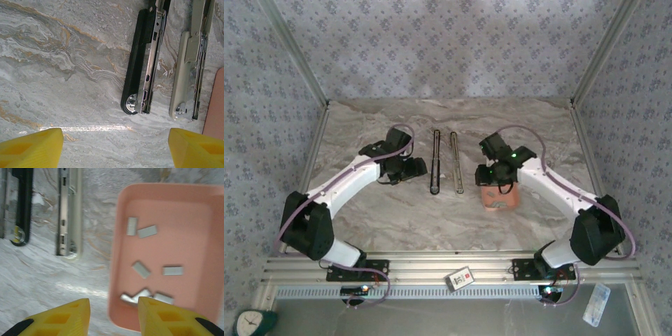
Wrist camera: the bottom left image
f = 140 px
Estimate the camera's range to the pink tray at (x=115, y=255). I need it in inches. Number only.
7.8
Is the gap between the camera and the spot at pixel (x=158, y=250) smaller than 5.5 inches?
no
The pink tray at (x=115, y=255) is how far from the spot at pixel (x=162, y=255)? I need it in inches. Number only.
2.7
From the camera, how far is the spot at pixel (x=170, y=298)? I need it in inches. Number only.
8.0
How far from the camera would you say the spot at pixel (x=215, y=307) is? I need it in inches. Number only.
7.0
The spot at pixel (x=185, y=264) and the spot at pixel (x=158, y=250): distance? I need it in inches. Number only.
1.7
